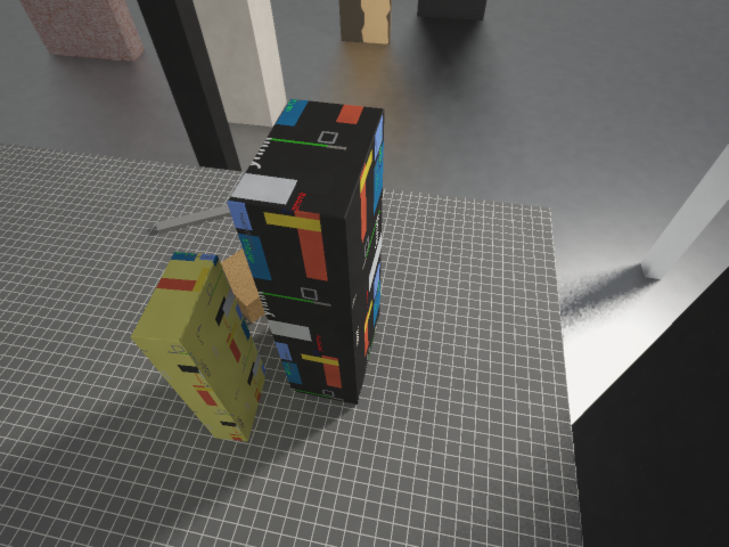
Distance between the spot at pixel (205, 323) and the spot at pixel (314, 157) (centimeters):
13.4
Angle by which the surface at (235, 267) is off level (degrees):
0
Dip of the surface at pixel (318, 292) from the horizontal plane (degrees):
90
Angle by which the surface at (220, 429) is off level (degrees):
90
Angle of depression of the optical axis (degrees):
51
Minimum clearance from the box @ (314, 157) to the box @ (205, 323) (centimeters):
3.0
